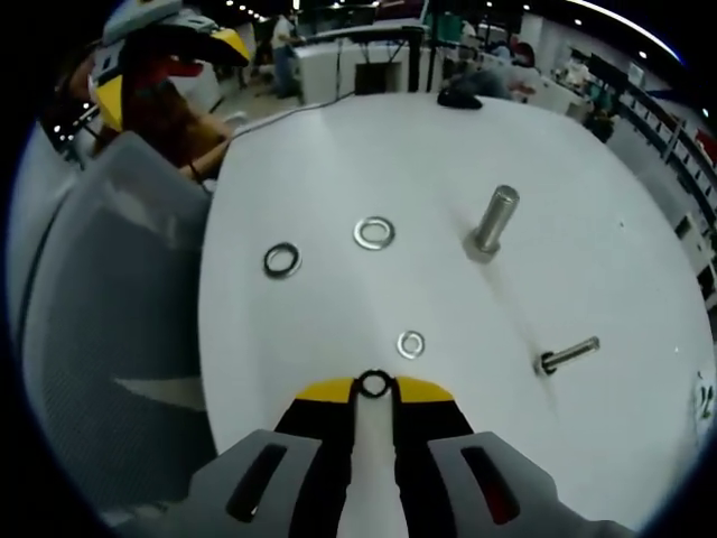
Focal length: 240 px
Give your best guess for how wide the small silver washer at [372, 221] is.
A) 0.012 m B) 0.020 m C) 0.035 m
C)

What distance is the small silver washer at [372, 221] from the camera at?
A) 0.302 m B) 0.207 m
B)

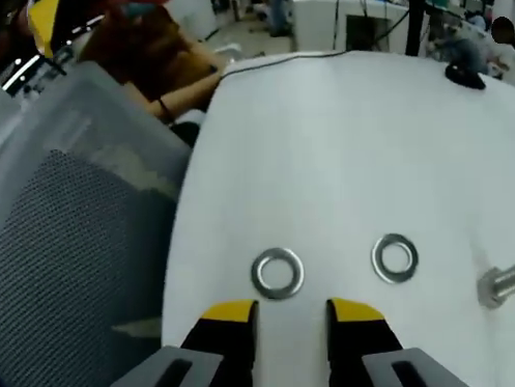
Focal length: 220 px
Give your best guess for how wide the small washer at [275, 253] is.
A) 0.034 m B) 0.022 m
A)

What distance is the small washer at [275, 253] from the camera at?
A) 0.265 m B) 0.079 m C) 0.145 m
C)

